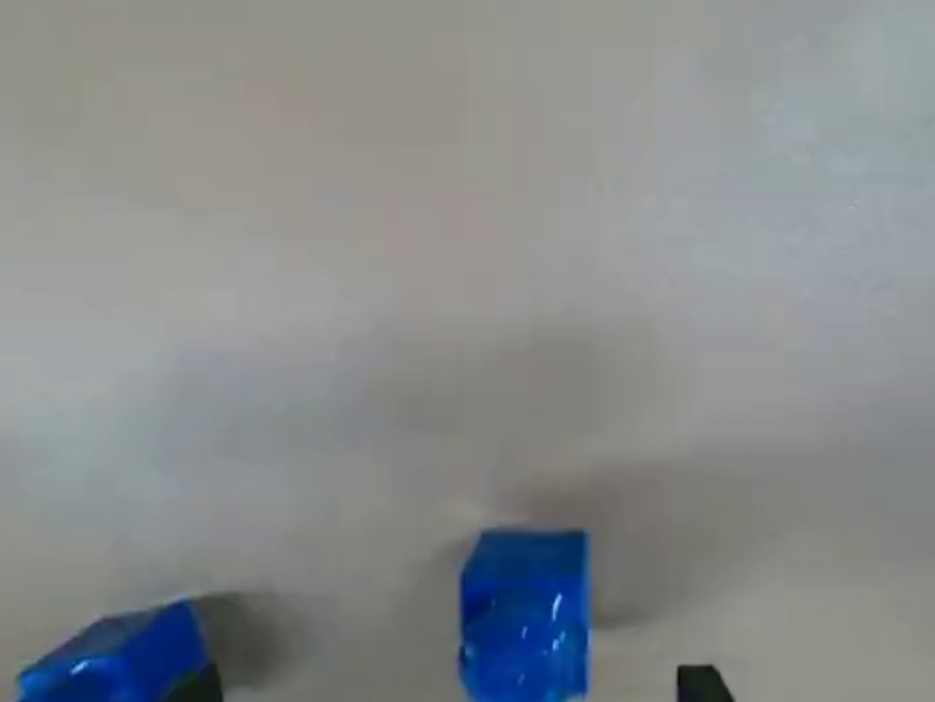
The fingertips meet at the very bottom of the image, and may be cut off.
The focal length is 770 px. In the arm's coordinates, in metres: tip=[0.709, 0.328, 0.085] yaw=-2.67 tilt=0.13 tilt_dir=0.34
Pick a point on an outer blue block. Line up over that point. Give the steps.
Outer blue block: at (524, 621)
Spot straight below the gripper: (478, 623)
Gap right in the image ≈ 0.011 m
Gap up in the image ≈ 0.001 m
Image right, in the arm's axes = (cos(yaw), sin(yaw)) = (cos(-2.67), sin(-2.67)) = (-0.891, -0.454)
Image up, in the arm's axes = (-sin(yaw), cos(yaw)) = (0.454, -0.891)
Move = gap right × image right + gap up × image up = 0.011 × (-0.891, -0.454) + 0.001 × (0.454, -0.891) = (-0.009, -0.006) m
Target = tip + move = (0.709, 0.328) + (-0.009, -0.006) = (0.700, 0.322) m
Distance to move = √((-0.009)² + (-0.006)²) = 0.011 m
Lined up before the move (within 0.02 m)? 0.011 < 0.02, so yes
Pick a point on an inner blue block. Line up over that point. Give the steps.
Inner blue block: at (100, 689)
Spot straight below the gripper: (478, 623)
Gap right in the image ≈ -0.101 m
Gap up in the image ≈ -0.025 m
Image right, in the arm's axes = (cos(yaw), sin(yaw)) = (cos(-2.67), sin(-2.67)) = (-0.891, -0.454)
Image up, in the arm's axes = (-sin(yaw), cos(yaw)) = (0.454, -0.891)
Move = gap right × image right + gap up × image up = -0.101 × (-0.891, -0.454) + (-0.025) × (0.454, -0.891) = (0.079, 0.068) m
Target = tip + move = (0.709, 0.328) + (0.079, 0.068) = (0.788, 0.396) m
Distance to move = √(0.079² + 0.068²) = 0.104 m
Lined up before the move (within 0.02 m)? 0.104 ≥ 0.02, so no
